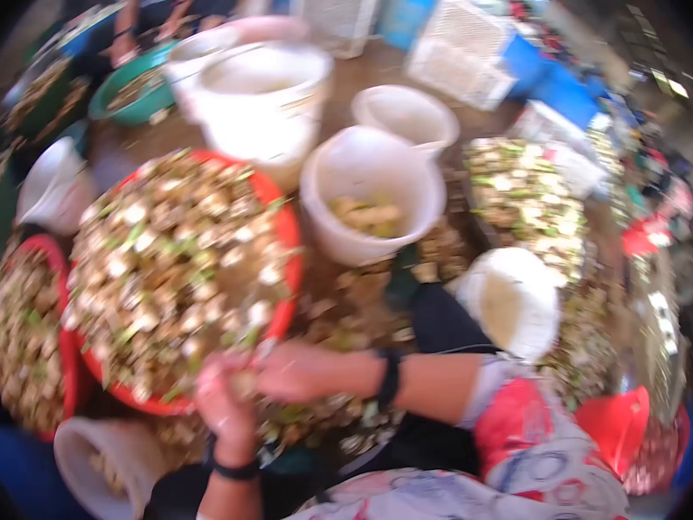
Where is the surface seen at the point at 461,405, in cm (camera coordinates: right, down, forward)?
(12.1, 15.2, 23.1)

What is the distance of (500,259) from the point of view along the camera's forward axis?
0.614 m

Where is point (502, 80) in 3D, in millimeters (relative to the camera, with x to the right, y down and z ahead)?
(848, -976, 1018)

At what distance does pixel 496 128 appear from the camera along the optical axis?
3.992 ft

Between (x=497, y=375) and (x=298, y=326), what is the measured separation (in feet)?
1.568

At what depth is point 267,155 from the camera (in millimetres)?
579

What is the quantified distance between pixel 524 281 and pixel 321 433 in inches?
25.70

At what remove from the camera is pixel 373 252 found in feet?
1.859

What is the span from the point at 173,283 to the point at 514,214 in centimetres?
86.3

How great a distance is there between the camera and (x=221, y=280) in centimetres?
47.2

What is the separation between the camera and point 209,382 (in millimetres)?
218

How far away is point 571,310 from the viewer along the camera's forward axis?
78.7 cm

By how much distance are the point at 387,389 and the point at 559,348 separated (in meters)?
0.906

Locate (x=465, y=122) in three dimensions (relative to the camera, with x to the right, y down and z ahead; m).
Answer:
(0.680, -0.792, 1.280)

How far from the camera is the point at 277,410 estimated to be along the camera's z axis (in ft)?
1.750

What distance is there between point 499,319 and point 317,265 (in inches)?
21.20

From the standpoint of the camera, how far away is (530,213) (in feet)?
2.178
